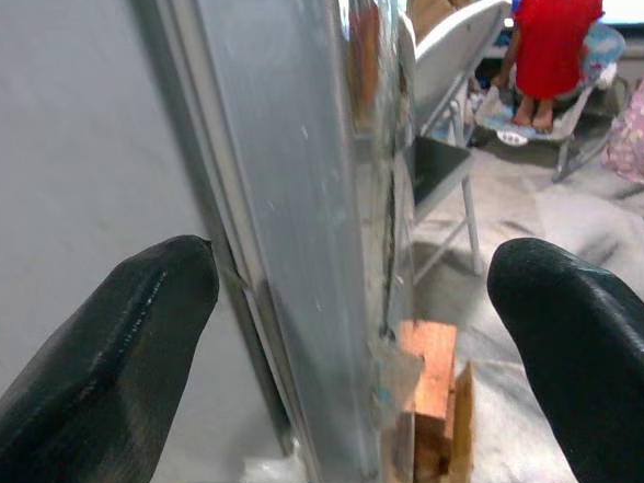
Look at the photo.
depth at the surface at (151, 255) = 81 millimeters
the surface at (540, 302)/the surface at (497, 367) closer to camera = the surface at (540, 302)
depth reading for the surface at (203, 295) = 96 millimeters
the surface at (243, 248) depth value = 118 millimeters
